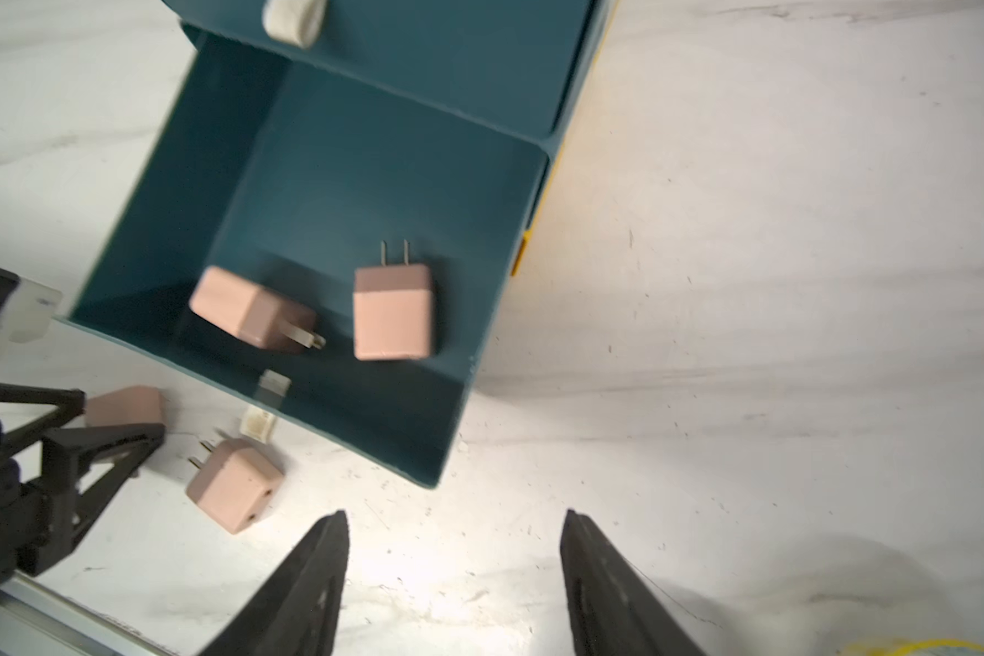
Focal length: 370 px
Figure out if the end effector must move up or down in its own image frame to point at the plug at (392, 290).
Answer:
up
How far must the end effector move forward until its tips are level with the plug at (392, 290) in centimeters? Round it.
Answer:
12 cm
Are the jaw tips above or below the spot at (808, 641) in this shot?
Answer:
above
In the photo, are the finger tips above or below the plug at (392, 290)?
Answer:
below
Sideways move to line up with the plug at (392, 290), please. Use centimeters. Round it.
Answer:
left by 3 cm
